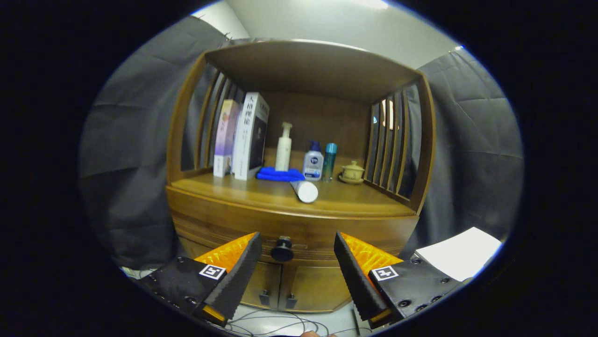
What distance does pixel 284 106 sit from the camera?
1.792 feet

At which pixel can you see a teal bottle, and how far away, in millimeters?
[329, 161], 482 millimeters

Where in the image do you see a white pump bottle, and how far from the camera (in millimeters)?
(283, 147), 468 millimeters

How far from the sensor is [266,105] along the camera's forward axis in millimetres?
450

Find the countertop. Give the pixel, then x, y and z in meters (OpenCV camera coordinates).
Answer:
(354, 199), at (0.115, 0.063, 0.319)

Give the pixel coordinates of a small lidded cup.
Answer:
(352, 172)

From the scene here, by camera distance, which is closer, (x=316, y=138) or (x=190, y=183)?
(x=190, y=183)

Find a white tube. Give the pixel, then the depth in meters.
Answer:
[305,191], 0.272 meters

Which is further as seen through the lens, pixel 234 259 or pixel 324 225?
pixel 324 225

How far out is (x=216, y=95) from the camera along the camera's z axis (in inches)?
13.36

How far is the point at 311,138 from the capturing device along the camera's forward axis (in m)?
0.567

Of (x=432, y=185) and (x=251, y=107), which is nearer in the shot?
(x=251, y=107)

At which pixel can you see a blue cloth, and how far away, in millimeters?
[280,175], 419 millimeters

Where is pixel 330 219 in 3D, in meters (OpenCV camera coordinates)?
(0.045, 0.081, 0.231)

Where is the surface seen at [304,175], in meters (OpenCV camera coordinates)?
(0.006, 0.004, 0.477)

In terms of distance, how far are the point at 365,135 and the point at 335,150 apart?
0.193 metres

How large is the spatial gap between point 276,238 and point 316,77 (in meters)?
0.500

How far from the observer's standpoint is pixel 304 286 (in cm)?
26.2

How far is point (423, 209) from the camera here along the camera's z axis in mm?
737

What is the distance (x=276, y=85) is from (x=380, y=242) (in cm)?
62.0

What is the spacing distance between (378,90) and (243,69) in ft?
1.421

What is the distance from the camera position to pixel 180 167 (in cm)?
26.2

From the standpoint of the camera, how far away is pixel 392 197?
34.8cm
